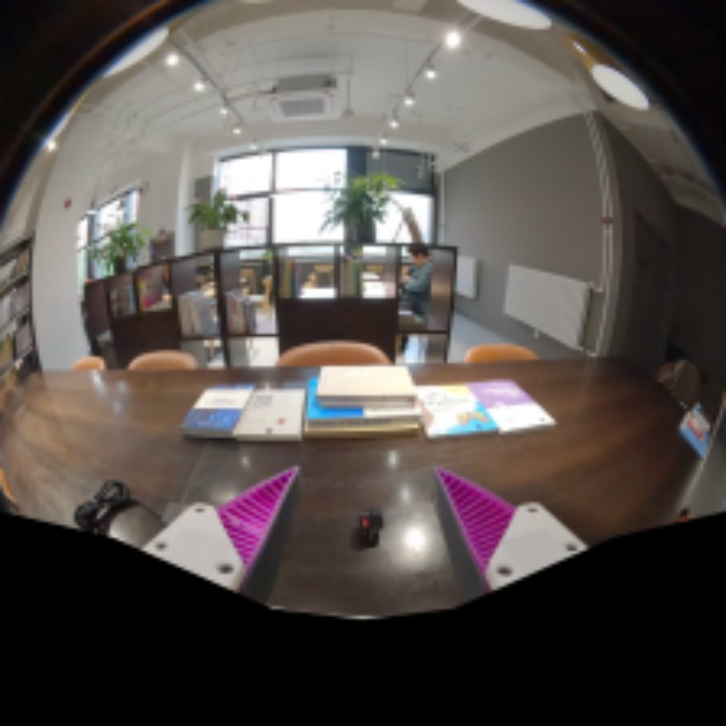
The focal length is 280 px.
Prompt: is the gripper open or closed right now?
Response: it's open, with a wide gap between the fingers.

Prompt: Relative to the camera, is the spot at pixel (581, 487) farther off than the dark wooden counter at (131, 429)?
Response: nope

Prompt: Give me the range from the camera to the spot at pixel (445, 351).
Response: 2.07 metres

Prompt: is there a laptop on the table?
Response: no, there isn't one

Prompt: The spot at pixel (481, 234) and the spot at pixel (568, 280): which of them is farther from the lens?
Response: the spot at pixel (481, 234)

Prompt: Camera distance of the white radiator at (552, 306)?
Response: 2.72 metres

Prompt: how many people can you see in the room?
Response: just one

